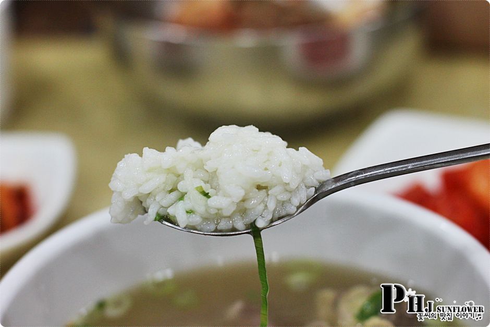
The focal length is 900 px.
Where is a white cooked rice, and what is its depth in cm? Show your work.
Location: (224, 178)
Edges: (113, 191), (328, 170)
Apparent span = √((328 - 113)² + (191 - 170)²) = 216 px
True span ≈ 7.2 cm
Distance = focal length × true span / apparent span = 900 × 7.2 / 216 = 30.0 cm
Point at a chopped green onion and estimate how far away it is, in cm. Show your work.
Location: (370, 306)
Edges: (358, 321), (381, 293)
Apparent span = √((381 - 358)² + (321 - 293)²) = 36 px
True span ≈ 1.4 cm
Distance = focal length × true span / apparent span = 900 × 1.4 / 36 = 35.0 cm
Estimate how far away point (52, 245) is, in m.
0.323
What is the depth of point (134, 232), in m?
0.341
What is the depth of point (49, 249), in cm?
32.2
